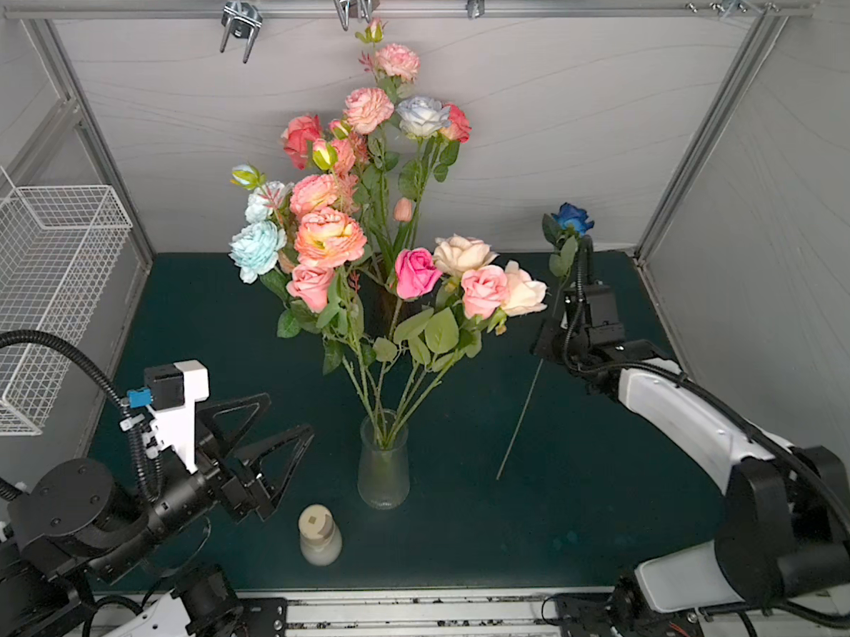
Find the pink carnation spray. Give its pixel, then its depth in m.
(351, 149), 0.802 m
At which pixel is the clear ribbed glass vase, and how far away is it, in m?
(383, 477), 0.825 m
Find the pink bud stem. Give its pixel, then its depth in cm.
(403, 211), 90.3 cm
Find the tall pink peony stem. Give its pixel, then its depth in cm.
(369, 111), 76.0 cm
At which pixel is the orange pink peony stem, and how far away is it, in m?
(327, 238), 0.558 m
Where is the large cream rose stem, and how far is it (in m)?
(526, 296), 0.616 m
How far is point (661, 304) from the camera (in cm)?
122.1
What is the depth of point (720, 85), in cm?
97.0
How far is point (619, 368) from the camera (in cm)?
62.4
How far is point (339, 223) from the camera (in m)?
0.567
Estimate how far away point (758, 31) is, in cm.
87.5
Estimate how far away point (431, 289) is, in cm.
59.9
